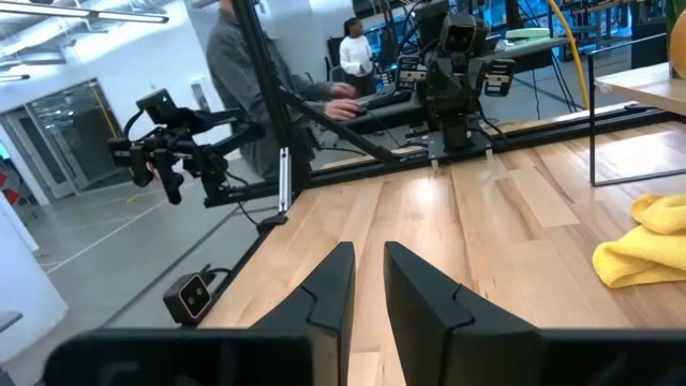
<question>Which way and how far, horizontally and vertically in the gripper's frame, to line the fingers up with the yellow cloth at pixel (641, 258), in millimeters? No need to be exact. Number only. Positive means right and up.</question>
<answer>253, -104</answer>
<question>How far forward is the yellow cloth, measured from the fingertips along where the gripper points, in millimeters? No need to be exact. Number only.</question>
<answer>173</answer>
